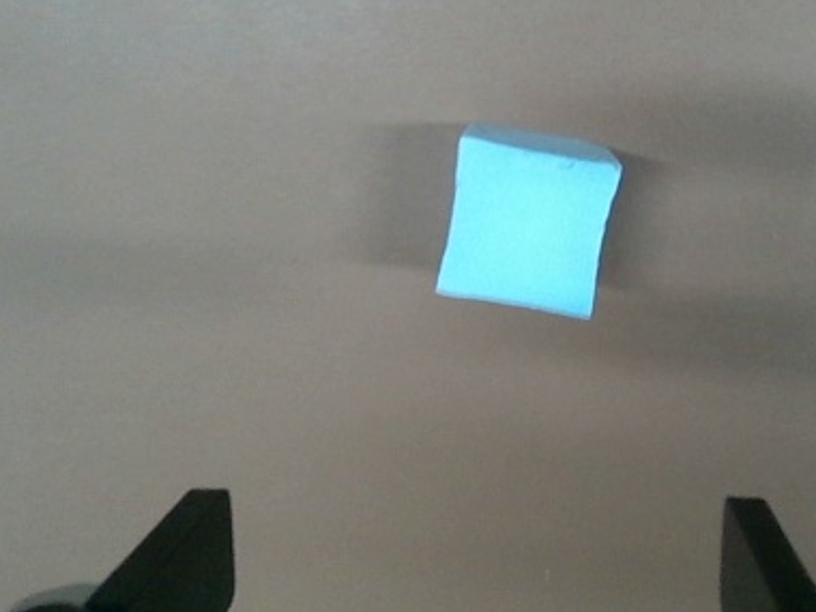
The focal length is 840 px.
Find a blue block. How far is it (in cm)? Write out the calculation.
Pixel: (535, 194)
Edges: (453, 207), (601, 232)
Apparent size = √((601 − 453)² + (232 − 207)²) = 150 px
Physical size ≈ 5.4 cm
Distance = focal length × physical size / apparent size = 840 × 5.4 / 150 = 30.2 cm
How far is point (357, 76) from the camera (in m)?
0.351
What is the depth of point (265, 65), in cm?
35.0
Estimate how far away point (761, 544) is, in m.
0.131
